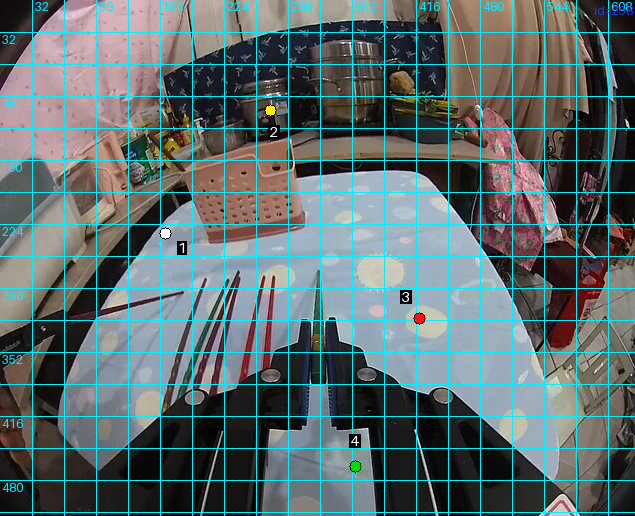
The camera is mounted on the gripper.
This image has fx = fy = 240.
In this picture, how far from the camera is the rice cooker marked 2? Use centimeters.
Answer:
Maybe 79.3 cm.
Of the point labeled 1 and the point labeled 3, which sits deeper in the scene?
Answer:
It's the point labeled 1.
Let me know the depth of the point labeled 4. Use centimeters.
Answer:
The camera is 15.1 cm from the point labeled 4.
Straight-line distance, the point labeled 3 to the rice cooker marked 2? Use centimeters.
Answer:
I get 89.9 cm.
